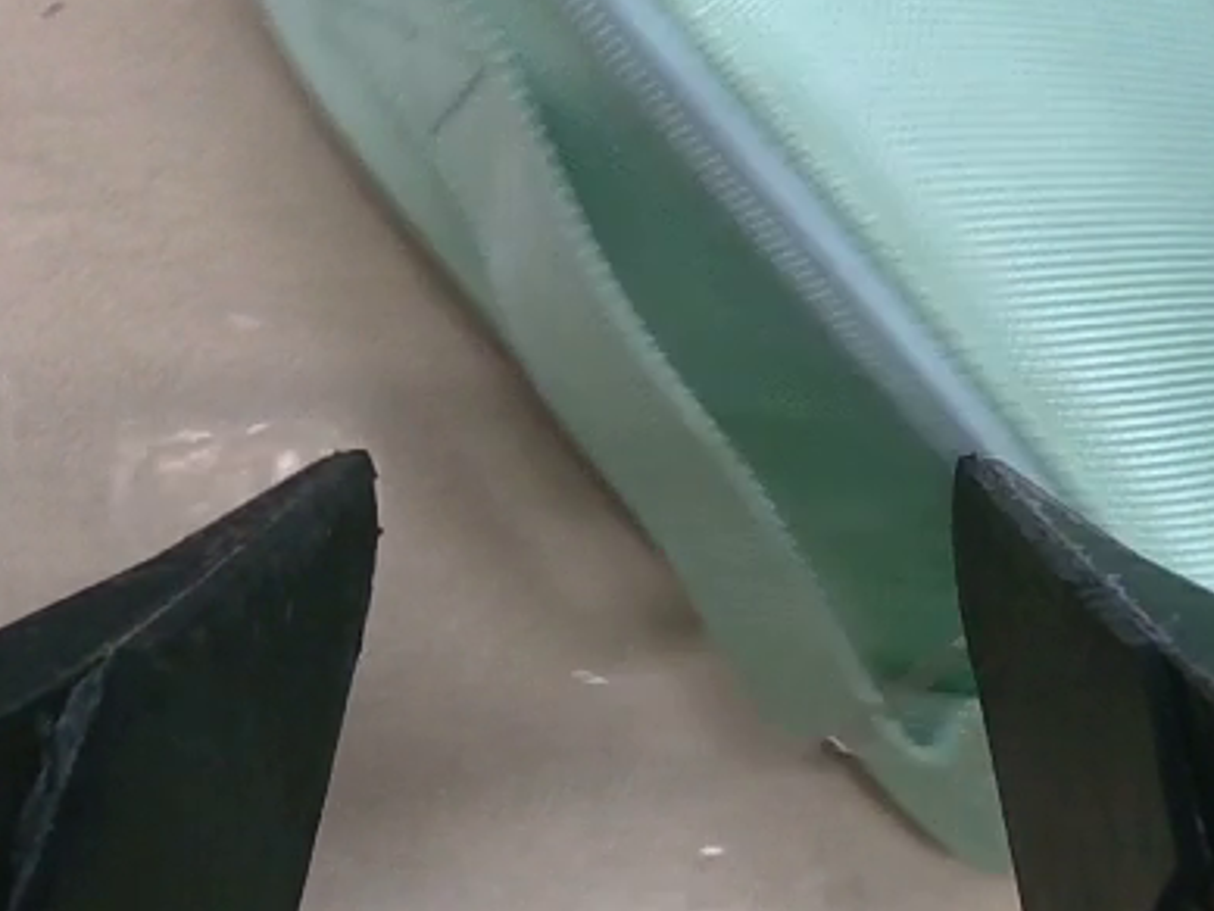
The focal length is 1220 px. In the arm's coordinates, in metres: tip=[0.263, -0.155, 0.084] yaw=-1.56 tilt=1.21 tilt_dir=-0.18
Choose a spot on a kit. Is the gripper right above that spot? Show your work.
Kit: at (1022, 57)
Going straight down, the gripper lands at: (483, 548)
Offset right in the image ≈ 0.044 m
Offset up in the image ≈ 0.059 m
Image right, in the arm's axes = (cos(yaw), sin(yaw)) = (cos(-1.56), sin(-1.56)) = (0.011, -1.000)
Image up, in the arm's axes = (-sin(yaw), cos(yaw)) = (1.000, 0.011)
Move = offset right · image right + offset up · image up = 0.044 · (0.011, -1.000) + 0.059 · (1.000, 0.011) = (0.059, -0.043) m
New position = tip + move = (0.263, -0.155) + (0.059, -0.043) = (0.322, -0.198) m
Distance to move = √(0.059² + (-0.043)²) = 0.073 m
Lined up (within 0.02 m)? 0.073 ≥ 0.02, so no
